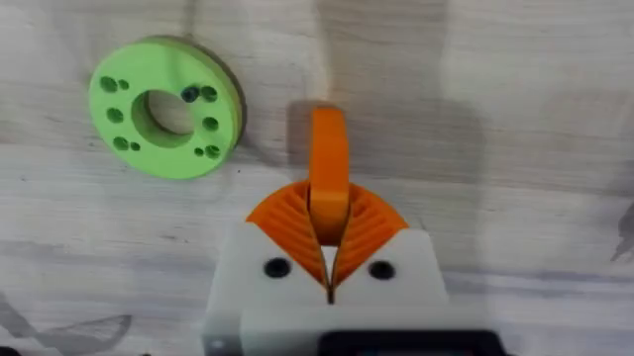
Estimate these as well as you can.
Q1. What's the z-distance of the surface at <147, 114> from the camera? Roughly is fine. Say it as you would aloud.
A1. twenty-three centimetres

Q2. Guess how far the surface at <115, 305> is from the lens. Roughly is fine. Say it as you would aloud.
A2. thirty-four centimetres

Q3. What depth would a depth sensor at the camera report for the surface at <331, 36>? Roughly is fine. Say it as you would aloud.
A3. twenty-one centimetres

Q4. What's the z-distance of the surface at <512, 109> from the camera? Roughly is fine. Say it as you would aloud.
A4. twenty-four centimetres

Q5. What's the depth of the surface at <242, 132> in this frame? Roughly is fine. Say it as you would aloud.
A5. twenty-five centimetres

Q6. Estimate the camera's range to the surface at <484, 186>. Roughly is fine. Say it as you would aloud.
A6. twenty-seven centimetres

